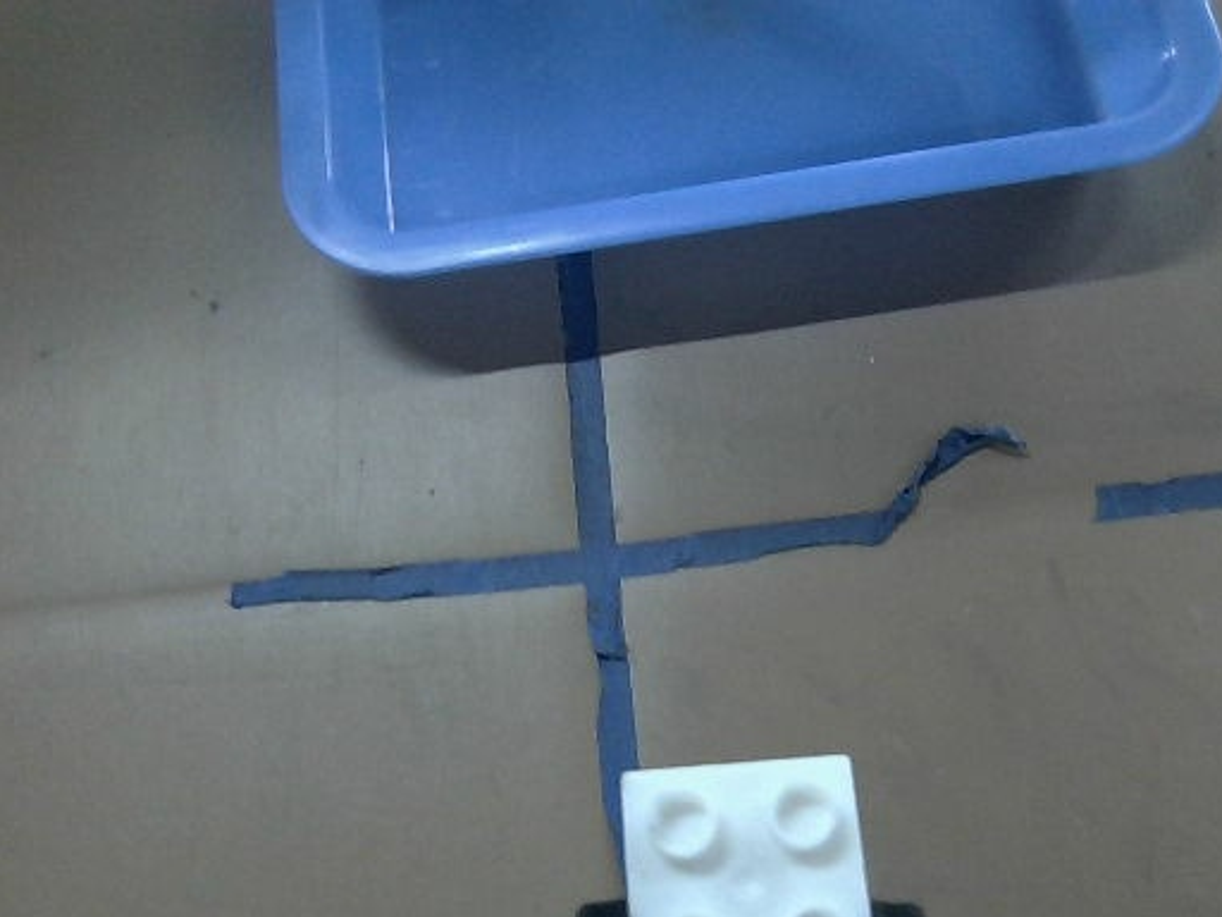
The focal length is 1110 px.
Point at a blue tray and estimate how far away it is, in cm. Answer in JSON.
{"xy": [459, 132], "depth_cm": 34.8}
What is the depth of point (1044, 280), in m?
0.320
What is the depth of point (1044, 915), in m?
0.268
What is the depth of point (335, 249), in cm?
30.0
